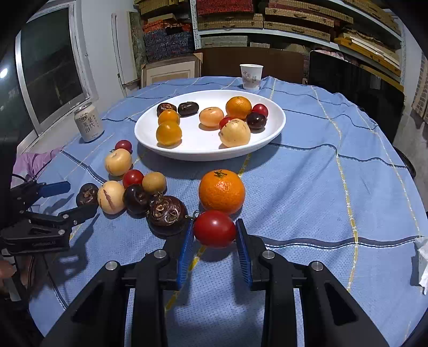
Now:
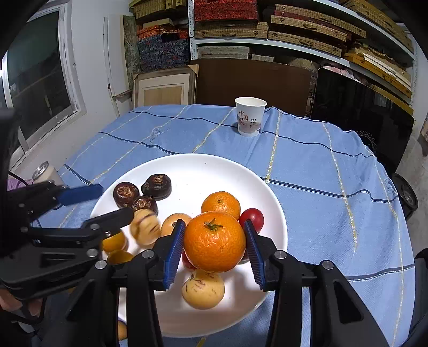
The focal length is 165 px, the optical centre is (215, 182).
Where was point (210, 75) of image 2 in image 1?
[213, 61]
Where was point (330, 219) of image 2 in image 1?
[318, 125]
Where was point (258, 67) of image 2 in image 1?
[256, 52]
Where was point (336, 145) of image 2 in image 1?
[322, 98]
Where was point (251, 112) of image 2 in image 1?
[253, 71]
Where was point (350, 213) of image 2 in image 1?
[333, 123]
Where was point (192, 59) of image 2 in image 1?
[196, 48]
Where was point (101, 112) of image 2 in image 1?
[112, 98]
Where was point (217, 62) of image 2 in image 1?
[220, 50]
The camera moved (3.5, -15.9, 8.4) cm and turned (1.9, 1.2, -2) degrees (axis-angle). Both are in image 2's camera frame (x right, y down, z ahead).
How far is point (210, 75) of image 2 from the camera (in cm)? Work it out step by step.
Match in image 1: (213, 61)
Lens distortion: too large to triangulate
Depth ≈ 103.8 cm
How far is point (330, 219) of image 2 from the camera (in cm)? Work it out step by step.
Match in image 1: (318, 125)
Lens distortion: too large to triangulate
Depth ≈ 20.4 cm
